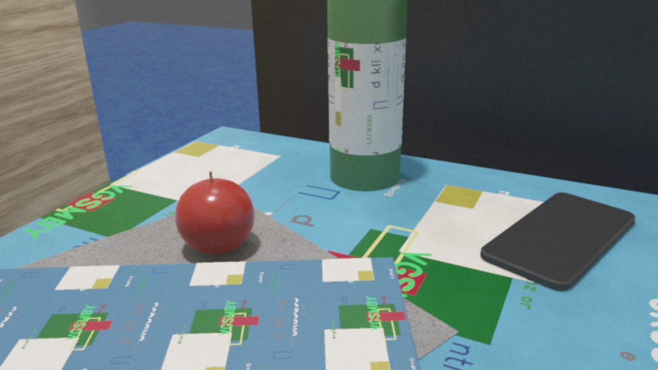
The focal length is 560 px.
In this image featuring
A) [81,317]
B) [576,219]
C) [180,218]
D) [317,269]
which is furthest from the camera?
[576,219]

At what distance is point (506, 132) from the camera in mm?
718

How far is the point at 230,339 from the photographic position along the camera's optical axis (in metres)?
0.29

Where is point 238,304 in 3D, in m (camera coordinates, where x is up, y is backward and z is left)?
(-0.068, -0.320, 0.052)

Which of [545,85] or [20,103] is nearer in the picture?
[545,85]

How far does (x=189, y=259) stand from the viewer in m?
0.47

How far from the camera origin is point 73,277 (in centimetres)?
34.7

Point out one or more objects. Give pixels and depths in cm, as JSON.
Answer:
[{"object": "phone", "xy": [558, 240], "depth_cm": 46.9}]

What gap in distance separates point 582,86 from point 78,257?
56.7 centimetres

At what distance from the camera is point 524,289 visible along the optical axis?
1.382ft

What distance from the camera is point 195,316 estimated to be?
1.019 ft

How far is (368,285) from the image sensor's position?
1.097 ft

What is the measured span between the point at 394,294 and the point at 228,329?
9.7 centimetres

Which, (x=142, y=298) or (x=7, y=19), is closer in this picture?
(x=142, y=298)

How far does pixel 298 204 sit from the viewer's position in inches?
21.87

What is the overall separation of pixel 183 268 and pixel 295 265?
0.231ft

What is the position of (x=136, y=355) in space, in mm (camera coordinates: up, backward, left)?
(-86, -283, 97)

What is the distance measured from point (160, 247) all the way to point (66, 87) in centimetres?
47.3
